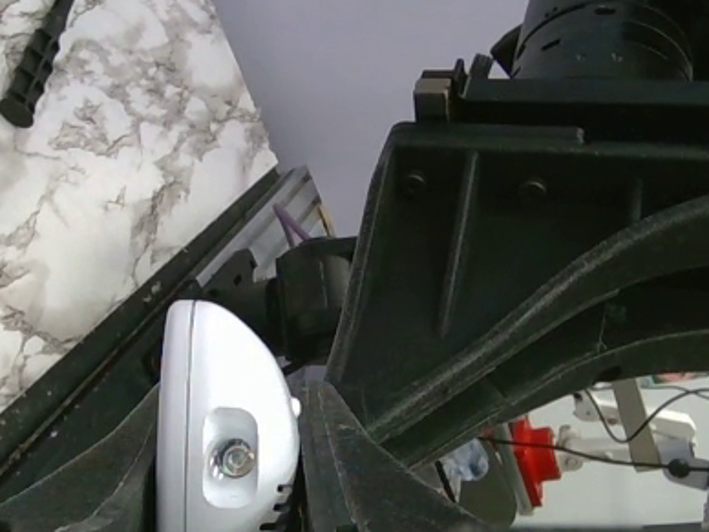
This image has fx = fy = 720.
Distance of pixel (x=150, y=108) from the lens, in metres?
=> 0.576 m
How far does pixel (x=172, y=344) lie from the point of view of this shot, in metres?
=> 0.095 m
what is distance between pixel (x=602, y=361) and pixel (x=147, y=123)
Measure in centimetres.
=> 46.2 cm
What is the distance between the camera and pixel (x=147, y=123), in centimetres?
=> 56.8 cm
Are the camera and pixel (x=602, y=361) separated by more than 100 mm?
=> yes
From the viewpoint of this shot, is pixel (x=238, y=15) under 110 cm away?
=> yes
